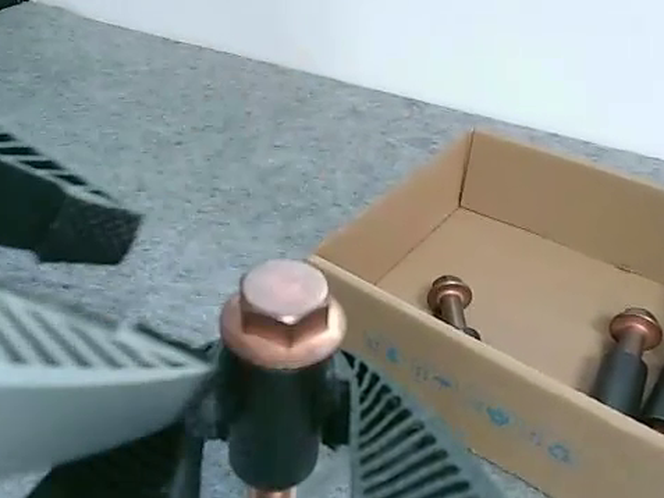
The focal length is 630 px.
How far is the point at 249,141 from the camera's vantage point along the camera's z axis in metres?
0.444

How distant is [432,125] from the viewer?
46.5 centimetres

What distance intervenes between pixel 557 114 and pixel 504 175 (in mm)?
140

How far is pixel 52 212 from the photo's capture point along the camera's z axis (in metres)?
0.105

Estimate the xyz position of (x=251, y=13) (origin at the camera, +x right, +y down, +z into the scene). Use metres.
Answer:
(-0.071, -0.208, 0.547)

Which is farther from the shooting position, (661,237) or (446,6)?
(446,6)

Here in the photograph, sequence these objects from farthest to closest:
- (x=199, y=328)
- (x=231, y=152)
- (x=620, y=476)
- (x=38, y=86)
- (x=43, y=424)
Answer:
(x=38, y=86) → (x=231, y=152) → (x=199, y=328) → (x=620, y=476) → (x=43, y=424)

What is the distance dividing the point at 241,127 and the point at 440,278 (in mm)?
228

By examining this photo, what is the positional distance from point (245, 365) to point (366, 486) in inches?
1.01

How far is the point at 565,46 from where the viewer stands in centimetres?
42.5

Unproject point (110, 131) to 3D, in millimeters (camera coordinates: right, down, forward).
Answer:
(-162, -86, 454)

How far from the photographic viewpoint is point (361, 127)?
1.521 ft

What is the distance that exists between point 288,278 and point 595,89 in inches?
15.52

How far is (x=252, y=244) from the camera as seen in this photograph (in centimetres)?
34.7

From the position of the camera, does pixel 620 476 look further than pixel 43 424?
Yes

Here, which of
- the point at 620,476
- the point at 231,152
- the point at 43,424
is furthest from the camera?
the point at 231,152

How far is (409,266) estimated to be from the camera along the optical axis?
327mm

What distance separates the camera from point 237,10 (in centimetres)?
55.4

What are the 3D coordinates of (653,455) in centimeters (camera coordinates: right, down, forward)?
(9.5, 6.1, 19.0)

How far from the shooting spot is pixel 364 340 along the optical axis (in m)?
0.252

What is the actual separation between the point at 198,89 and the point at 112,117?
0.078m

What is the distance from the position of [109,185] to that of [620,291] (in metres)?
0.300

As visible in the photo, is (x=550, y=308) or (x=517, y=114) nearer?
(x=550, y=308)
